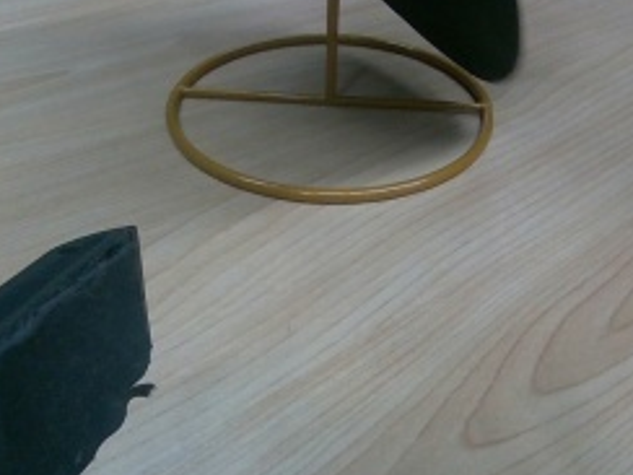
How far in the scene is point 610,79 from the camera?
0.310 m

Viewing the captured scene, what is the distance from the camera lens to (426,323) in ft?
0.590

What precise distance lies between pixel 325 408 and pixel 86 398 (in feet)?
0.305

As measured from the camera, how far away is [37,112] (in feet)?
0.918

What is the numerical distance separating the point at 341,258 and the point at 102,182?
0.351 ft

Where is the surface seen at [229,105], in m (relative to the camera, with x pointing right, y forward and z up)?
(-0.043, 0.284, 0.066)

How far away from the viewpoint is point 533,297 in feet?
0.614

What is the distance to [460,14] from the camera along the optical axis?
0.205 meters

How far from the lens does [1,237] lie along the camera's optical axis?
0.213m

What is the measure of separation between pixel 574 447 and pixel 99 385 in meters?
0.126

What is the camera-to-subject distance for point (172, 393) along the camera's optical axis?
0.534 feet

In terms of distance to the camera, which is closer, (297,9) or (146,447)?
(146,447)

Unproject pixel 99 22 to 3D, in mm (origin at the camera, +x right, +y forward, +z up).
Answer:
(-136, 366, 137)

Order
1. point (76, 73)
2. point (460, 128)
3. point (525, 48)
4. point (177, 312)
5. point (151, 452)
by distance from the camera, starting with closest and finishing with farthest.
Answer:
point (151, 452) < point (177, 312) < point (460, 128) < point (76, 73) < point (525, 48)

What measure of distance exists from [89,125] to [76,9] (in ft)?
0.510

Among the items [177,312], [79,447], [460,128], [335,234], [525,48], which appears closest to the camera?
[79,447]

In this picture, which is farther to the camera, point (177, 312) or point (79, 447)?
point (177, 312)

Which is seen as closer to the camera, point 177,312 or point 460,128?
point 177,312

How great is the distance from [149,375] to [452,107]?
0.630 feet

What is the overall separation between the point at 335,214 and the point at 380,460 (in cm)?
10.2

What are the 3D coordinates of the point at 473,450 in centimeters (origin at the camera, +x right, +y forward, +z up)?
(4.2, 14.7, -5.7)

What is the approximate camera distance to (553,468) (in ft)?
0.466

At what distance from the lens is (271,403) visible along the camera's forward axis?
0.160 metres
